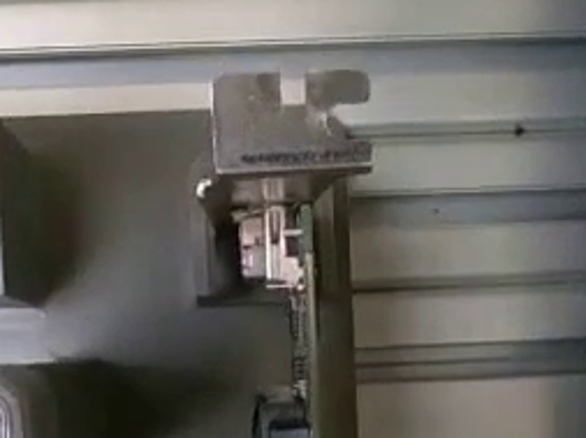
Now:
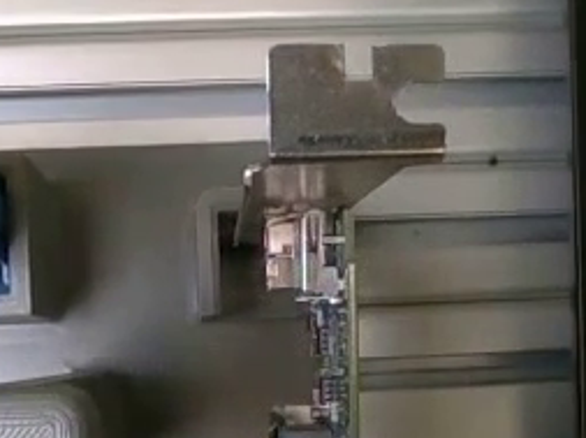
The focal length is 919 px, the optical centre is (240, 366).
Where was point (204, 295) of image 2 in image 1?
[200, 276]
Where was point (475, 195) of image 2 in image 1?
[500, 168]
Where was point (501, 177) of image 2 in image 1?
[528, 148]
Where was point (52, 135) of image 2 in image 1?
[34, 103]
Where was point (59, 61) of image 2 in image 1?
[42, 22]
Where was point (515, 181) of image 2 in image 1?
[544, 153]
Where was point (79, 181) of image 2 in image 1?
[64, 153]
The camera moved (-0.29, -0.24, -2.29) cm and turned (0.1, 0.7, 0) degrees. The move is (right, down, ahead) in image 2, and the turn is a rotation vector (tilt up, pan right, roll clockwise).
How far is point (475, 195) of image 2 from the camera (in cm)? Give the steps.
Same point in image 1: (500, 168)
Lens distortion: small
Corrected for the turn = (500, 168) rotated by (-0.1, -0.7, 0) degrees = (488, 170)
Shift in y = 170 - 195 = -25 px
Pixels from centre = 170 - 366 = -196 px
Depth = (focal length × move down - pixels from centre × move ahead) / shift = (919 × (-0.24) - (-196) × (-2.29)) / (-25) = (-220.56 - 448.84) / (-25) = -669.4 / (-25) = 26.8 cm
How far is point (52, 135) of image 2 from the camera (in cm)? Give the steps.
Same point in image 1: (34, 103)
Lens distortion: small
Corrected for the turn = (34, 103) rotated by (-0.1, -0.7, 0) degrees = (22, 104)
Shift in y = 104 - 135 = -31 px
Pixels from centre = 104 - 366 = -262 px
Depth = (focal length × move down - pixels from centre × move ahead) / shift = (919 × (-0.24) - (-262) × (-2.29)) / (-31) = (-220.56 - 599.98) / (-31) = -820.54 / (-31) = 26.5 cm
